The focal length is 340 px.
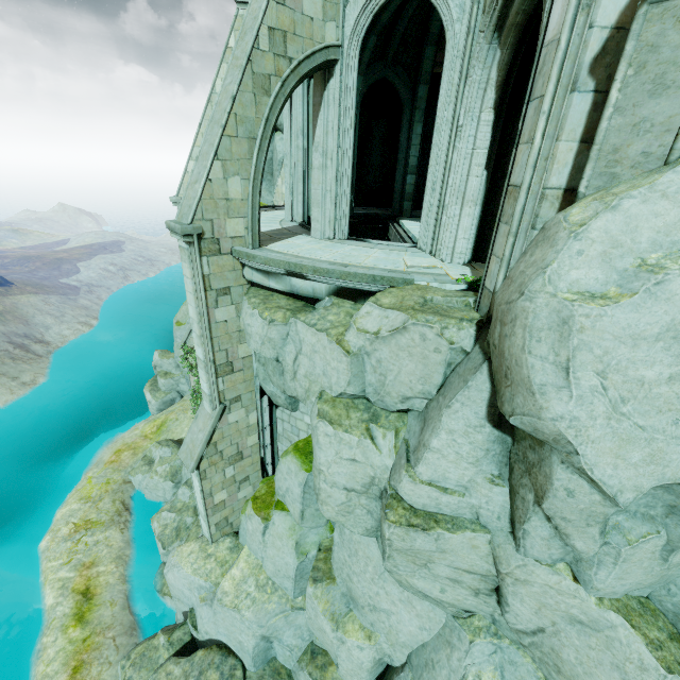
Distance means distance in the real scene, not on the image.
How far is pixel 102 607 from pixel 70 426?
1924cm

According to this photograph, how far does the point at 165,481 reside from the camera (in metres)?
18.2

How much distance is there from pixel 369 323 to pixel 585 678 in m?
5.23

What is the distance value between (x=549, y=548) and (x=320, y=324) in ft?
15.4

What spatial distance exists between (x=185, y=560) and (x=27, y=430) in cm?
2360

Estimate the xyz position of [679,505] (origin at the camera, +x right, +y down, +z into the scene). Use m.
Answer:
(3.17, 1.54, 3.18)

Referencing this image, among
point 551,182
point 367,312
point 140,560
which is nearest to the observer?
point 551,182

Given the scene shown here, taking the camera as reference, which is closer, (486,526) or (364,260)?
(486,526)

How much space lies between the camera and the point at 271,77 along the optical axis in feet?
24.3

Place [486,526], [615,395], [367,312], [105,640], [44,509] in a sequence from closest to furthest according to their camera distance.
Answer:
1. [615,395]
2. [486,526]
3. [367,312]
4. [105,640]
5. [44,509]

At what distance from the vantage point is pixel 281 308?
7145 mm

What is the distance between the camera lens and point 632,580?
361 cm

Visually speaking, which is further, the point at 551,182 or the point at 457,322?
the point at 457,322

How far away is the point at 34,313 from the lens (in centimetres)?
3459

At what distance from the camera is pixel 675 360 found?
2756 mm

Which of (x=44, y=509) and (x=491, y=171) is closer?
(x=491, y=171)

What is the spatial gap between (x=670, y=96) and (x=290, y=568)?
11.2m

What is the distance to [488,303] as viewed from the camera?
16.8 ft

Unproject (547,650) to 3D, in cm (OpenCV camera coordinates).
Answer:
(273, 409, 447)

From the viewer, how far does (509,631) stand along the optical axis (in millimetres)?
5445

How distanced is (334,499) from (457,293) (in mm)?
4470

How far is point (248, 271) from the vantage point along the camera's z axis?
27.6 feet

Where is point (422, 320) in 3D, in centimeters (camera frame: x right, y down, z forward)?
(121, -29, 501)
